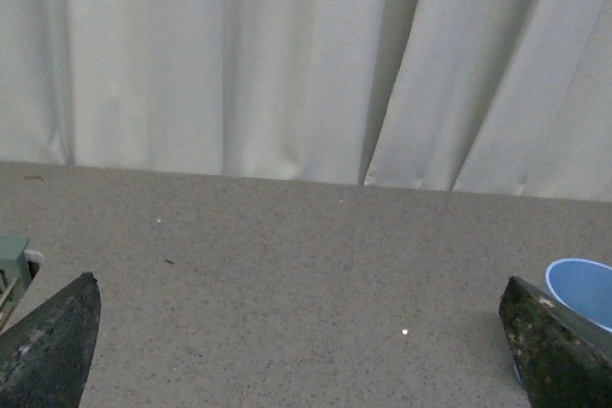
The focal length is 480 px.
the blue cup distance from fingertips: 41 cm
